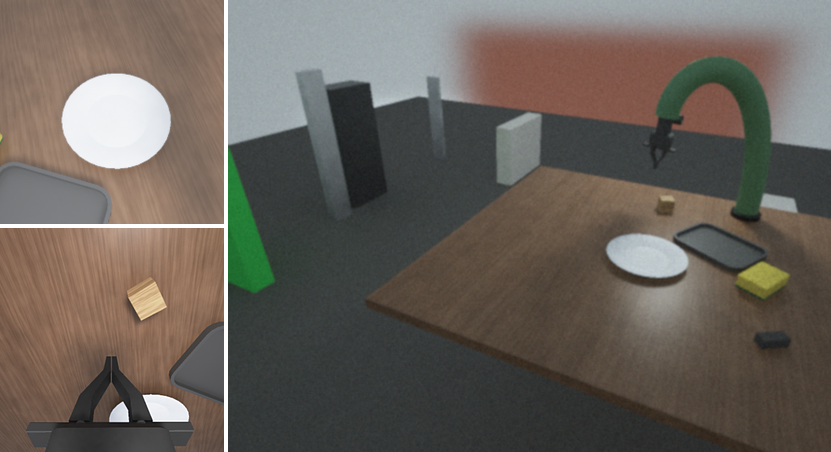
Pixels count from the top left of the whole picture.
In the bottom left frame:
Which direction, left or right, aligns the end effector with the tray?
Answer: right
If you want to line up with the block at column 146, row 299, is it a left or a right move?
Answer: right
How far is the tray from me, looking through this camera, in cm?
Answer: approximately 33.7 cm
